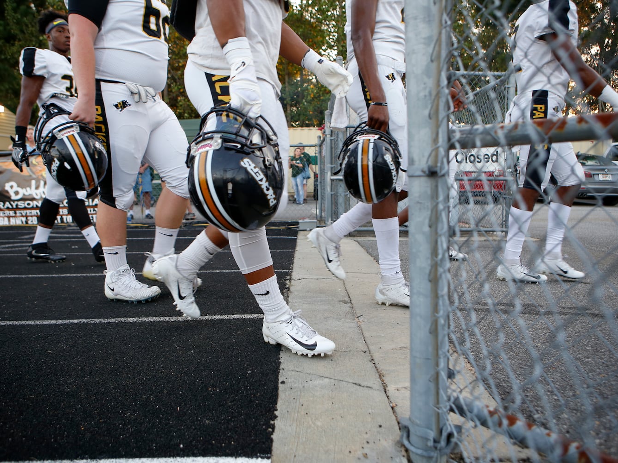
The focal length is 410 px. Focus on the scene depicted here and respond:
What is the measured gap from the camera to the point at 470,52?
1.12 metres

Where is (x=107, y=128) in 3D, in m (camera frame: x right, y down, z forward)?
(-1.30, -0.67, 2.62)

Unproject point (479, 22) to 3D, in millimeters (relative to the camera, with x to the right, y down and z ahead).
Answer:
(435, -535, 1051)

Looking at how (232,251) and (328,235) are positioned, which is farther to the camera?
(328,235)

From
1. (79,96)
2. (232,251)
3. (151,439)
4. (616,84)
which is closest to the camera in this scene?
(616,84)

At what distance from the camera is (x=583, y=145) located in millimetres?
1287

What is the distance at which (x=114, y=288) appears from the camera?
113 inches

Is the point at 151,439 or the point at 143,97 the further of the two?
the point at 143,97

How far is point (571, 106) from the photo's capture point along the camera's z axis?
0.99 metres

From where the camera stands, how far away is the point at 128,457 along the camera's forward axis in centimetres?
126

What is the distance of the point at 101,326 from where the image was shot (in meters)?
2.44

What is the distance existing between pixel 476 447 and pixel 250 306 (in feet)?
6.19

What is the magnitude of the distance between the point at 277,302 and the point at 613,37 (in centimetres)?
155

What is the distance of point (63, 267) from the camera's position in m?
4.37

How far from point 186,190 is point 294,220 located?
243 inches

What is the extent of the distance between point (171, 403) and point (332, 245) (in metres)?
1.72

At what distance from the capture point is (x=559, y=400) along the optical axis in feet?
4.80

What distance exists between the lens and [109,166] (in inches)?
105

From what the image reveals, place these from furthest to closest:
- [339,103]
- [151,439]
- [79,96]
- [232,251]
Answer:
1. [339,103]
2. [79,96]
3. [232,251]
4. [151,439]

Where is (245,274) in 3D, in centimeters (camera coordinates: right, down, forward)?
(-30, 21, 196)

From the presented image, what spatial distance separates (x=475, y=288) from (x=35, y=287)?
11.8ft

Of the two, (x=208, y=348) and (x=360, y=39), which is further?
(x=360, y=39)

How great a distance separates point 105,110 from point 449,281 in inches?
94.4
